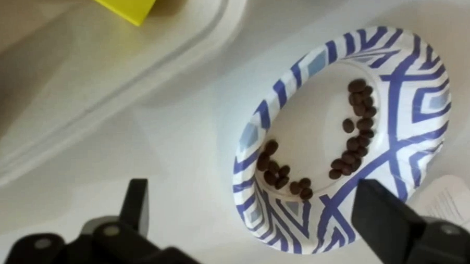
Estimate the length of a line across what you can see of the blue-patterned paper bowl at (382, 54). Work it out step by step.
Real size ≈ 15.2 cm
Edges: (244, 223), (438, 56)
Size in the image = sqrt((438 - 244)^2 + (223 - 56)^2) = 256 px
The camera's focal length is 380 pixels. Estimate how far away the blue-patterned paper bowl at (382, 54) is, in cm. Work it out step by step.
Distance from the camera = focal length * real size / size in the image = 380 * 15.2 / 256 = 22.6 cm
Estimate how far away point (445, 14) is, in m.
0.256
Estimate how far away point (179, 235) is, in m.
0.269
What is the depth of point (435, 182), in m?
0.328
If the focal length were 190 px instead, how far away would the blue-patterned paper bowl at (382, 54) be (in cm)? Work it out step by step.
Distance from the camera = focal length * real size / size in the image = 190 * 15.2 / 256 = 11.3 cm
